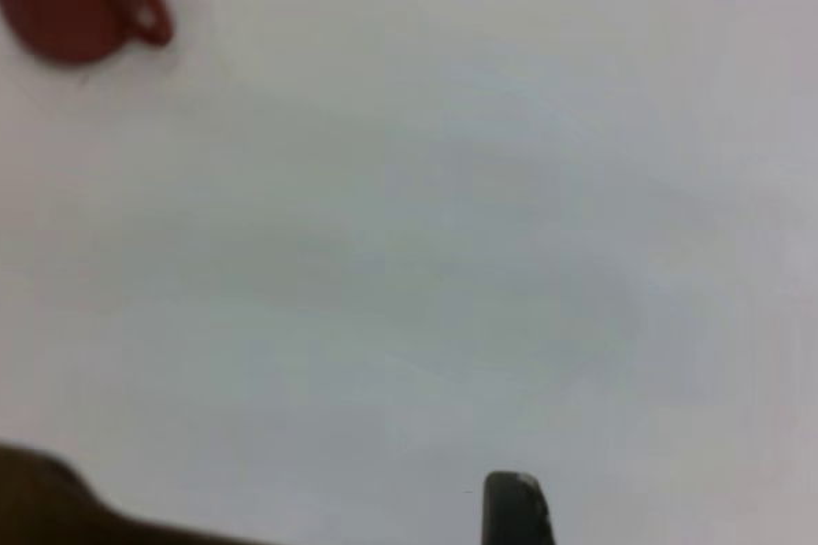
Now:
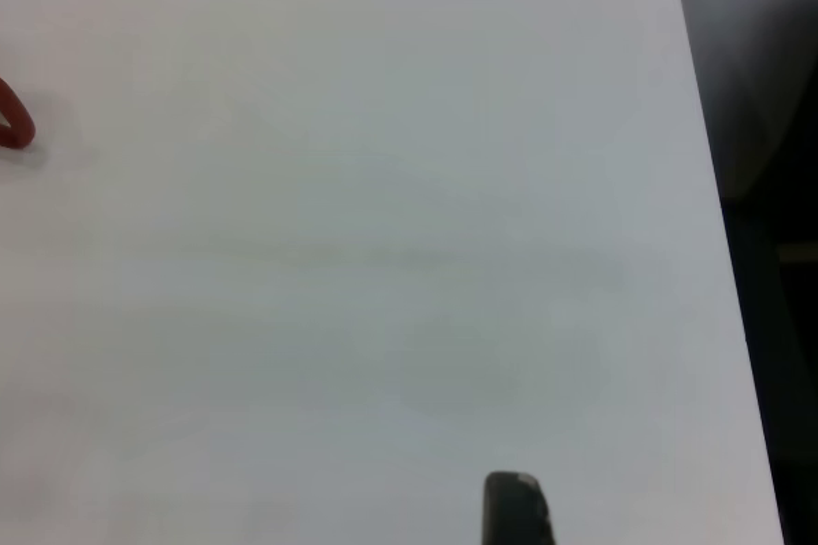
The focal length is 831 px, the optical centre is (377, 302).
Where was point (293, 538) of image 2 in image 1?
[374, 464]
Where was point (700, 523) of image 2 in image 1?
[776, 513]
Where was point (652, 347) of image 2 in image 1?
[757, 331]
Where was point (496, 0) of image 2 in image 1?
out of view
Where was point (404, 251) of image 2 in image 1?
[516, 199]
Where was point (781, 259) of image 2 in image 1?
out of view
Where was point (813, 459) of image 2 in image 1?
out of view
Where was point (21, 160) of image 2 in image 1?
[157, 59]
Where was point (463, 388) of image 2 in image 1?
[557, 345]
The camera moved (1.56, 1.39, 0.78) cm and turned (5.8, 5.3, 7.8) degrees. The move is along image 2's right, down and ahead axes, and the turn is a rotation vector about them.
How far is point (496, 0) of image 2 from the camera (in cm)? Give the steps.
Match in image 1: out of view, so can't triangulate
Depth ≈ 66.1 cm
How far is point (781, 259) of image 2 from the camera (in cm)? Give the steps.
Match in image 1: out of view, so can't triangulate
Depth ≈ 85.0 cm
